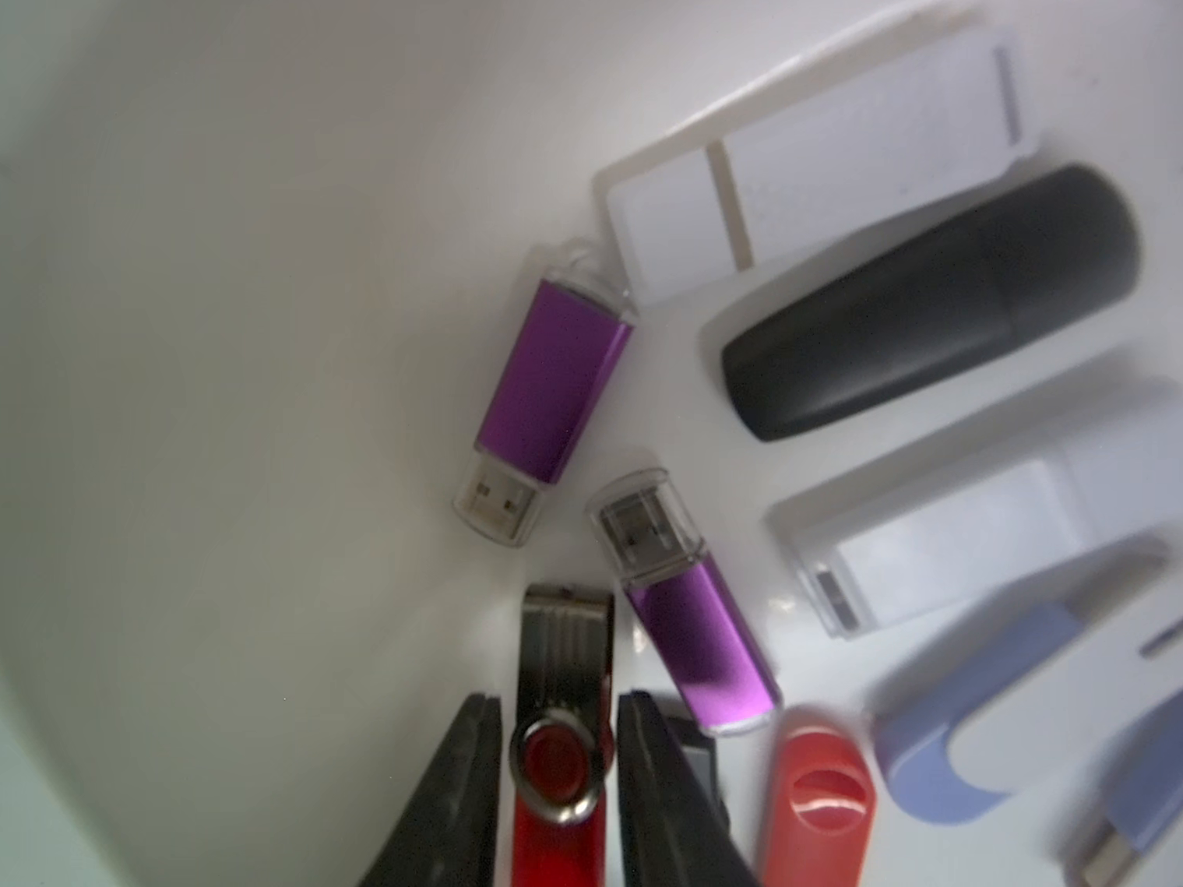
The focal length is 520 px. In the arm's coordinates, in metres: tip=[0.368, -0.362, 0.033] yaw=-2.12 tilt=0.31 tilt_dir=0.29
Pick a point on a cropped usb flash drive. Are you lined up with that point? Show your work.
Cropped usb flash drive: pixel (560, 758)
Going straight down, the gripper lands at: (564, 716)
Gap right in the picture ≈ 0.001 m
Gap up in the picture ≈ 0.001 m
Picture right, in the arm's axes = (cos(yaw), sin(yaw)) = (cos(-2.12), sin(-2.12)) = (-0.522, -0.853)
Picture up, in the arm's axes = (-sin(yaw), cos(yaw)) = (0.853, -0.522)
Move = gap right * picture right + gap up * picture up = 0.001 * (-0.522, -0.853) + 0.001 * (0.853, -0.522) = (0.000, -0.001) m
New position = tip + move = (0.368, -0.362) + (0.000, -0.001) = (0.368, -0.363) m
Length of the move = sqrt(0.000^2 + (-0.001)^2) = 0.001 m
Lined up (within 0.02 m)? 0.001 < 0.02, so yes
